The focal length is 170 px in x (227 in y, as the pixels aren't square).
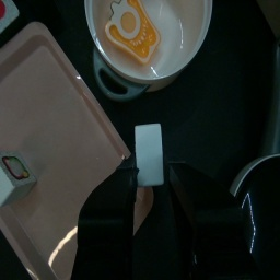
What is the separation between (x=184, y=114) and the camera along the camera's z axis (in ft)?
0.696

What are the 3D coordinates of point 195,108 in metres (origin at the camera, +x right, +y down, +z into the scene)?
(0.067, -0.028, 0.213)

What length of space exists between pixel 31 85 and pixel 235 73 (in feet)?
0.844

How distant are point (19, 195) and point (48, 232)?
0.151 feet

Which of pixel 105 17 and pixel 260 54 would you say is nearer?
pixel 105 17

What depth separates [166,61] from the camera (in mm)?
201

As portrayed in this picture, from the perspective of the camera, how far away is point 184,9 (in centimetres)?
19.6

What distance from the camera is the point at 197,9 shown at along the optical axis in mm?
177

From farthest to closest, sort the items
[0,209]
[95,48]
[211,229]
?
1. [0,209]
2. [95,48]
3. [211,229]

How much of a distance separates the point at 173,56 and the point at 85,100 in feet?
0.362

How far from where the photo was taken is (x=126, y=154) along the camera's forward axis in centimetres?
19.5

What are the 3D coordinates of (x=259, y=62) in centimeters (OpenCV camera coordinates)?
(15.2, -7.3, 21.7)

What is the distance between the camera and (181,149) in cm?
20.9

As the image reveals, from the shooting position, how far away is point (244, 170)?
180 millimetres

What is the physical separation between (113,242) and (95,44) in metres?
0.129

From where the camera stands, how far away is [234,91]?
0.214 m

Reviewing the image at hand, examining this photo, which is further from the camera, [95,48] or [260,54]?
[260,54]
